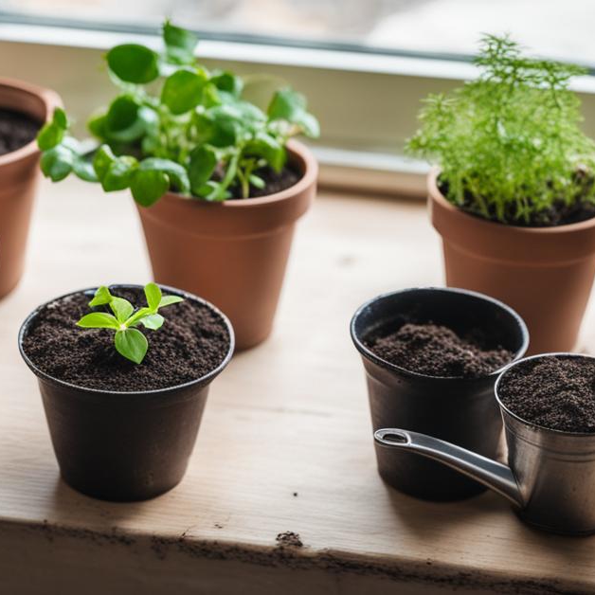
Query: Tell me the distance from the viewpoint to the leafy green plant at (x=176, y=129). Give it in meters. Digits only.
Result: 1.015
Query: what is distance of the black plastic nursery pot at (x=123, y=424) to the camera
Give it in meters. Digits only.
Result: 0.860
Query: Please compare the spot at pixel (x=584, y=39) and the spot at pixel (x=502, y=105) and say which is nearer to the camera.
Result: spot at pixel (x=502, y=105)
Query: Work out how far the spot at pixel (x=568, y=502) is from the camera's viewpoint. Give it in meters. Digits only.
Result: 0.858
